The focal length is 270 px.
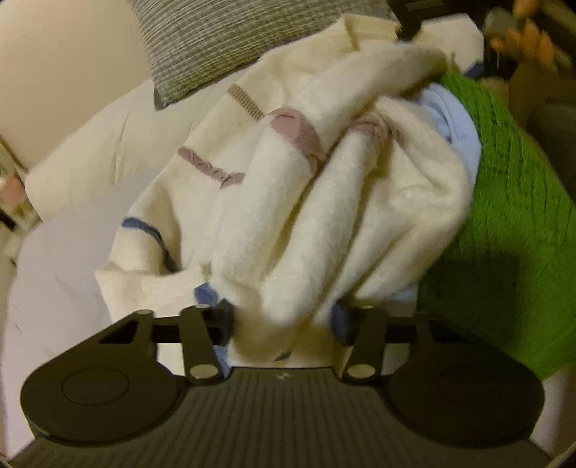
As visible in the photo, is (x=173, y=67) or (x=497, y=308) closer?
(x=497, y=308)

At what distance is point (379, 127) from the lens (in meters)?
0.138

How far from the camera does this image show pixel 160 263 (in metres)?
0.289

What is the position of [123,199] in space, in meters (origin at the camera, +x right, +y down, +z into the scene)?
(-0.305, -0.066, 0.455)

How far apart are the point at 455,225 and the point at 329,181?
0.082 meters

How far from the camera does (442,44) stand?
10.32 inches

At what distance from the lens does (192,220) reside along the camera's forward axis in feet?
1.121

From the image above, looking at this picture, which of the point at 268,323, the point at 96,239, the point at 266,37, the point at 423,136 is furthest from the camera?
the point at 96,239

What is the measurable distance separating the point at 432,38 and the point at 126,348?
1.481 ft

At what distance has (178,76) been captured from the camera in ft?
1.188

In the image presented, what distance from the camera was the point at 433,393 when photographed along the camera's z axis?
1.88 inches

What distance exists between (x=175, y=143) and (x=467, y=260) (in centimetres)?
46.2

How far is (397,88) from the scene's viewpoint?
0.496 feet

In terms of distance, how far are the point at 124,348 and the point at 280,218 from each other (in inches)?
3.47

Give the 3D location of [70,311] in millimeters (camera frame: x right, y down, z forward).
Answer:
(-369, 136, 350)

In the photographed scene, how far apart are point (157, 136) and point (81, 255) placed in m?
0.272

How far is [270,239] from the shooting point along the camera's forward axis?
5.02 inches

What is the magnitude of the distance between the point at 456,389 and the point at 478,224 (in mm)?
149

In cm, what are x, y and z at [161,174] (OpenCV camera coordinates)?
(-17.8, -8.8, 36.4)

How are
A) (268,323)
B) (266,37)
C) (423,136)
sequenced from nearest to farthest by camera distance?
(268,323) < (423,136) < (266,37)

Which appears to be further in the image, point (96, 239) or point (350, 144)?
point (96, 239)

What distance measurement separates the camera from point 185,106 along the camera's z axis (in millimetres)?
404

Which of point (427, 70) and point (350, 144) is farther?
point (427, 70)
